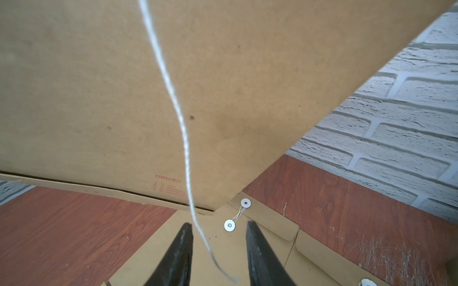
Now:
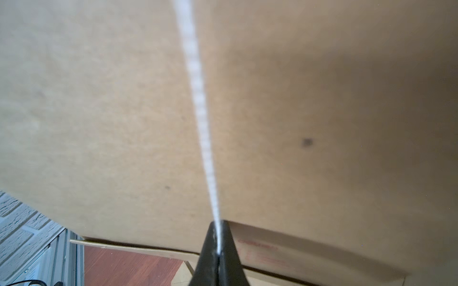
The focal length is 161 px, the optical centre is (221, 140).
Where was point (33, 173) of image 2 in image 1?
out of view
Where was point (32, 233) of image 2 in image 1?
out of view
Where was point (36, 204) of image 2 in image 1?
out of view
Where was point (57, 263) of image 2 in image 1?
out of view
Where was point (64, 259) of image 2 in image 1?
out of view
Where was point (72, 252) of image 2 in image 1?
out of view
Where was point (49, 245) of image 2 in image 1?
out of view
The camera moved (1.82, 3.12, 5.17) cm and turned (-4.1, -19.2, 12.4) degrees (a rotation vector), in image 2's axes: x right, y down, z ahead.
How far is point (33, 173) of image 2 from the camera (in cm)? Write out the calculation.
Match in image 1: out of view, so can't triangulate
Estimated depth: about 10.1 cm
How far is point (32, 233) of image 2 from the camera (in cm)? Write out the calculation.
Match in image 1: out of view, so can't triangulate
Estimated depth: about 49.8 cm
